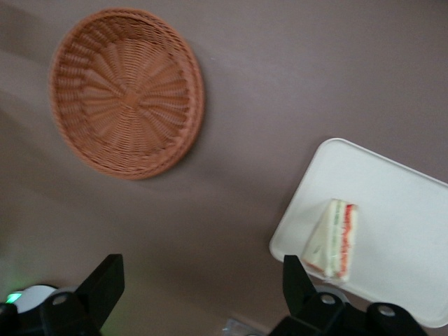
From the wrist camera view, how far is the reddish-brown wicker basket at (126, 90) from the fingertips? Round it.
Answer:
Distance is 45 cm.
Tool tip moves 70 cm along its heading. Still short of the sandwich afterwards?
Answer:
No.
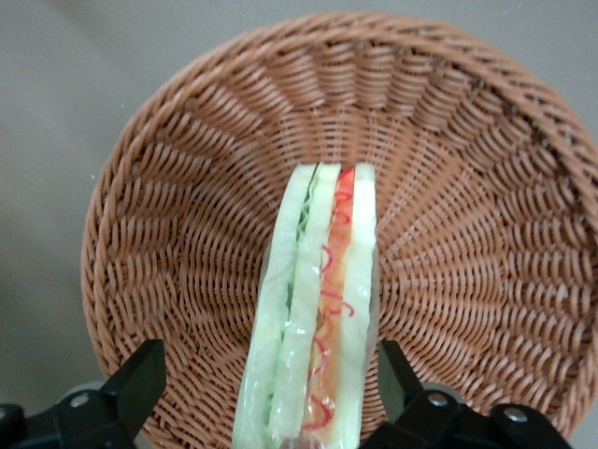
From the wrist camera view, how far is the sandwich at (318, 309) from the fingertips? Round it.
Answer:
Distance is 3 cm.
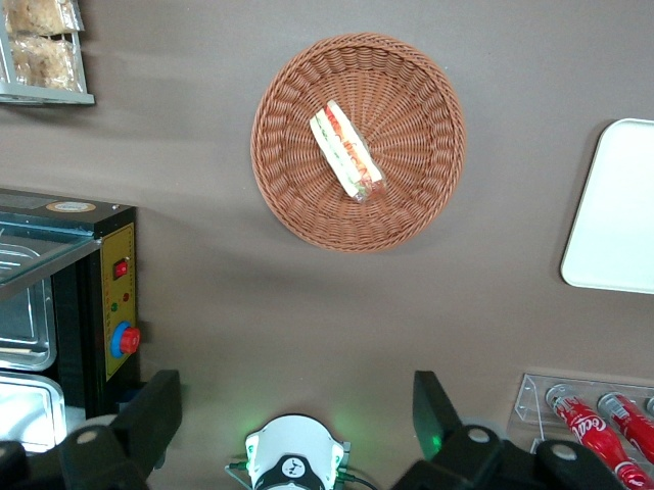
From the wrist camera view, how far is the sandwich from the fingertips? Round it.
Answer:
Distance is 39 cm.
